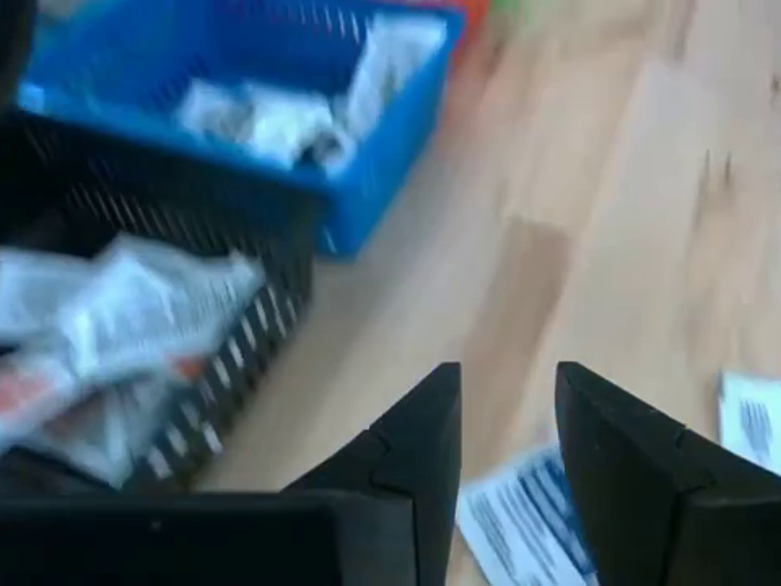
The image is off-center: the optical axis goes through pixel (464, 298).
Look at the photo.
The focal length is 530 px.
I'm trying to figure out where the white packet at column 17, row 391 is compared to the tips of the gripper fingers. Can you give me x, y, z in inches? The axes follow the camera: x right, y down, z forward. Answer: (-5.8, 0.4, 2.0)
